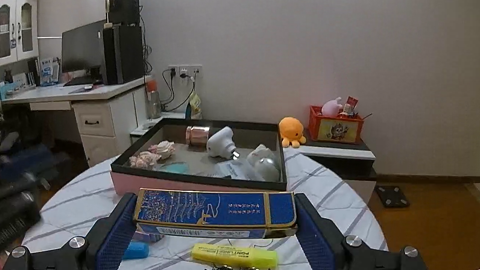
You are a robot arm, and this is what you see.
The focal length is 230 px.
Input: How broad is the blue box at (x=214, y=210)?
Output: 2.2cm
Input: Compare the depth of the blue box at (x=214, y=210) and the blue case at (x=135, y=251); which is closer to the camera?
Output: the blue box
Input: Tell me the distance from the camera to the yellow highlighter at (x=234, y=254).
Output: 23.6cm
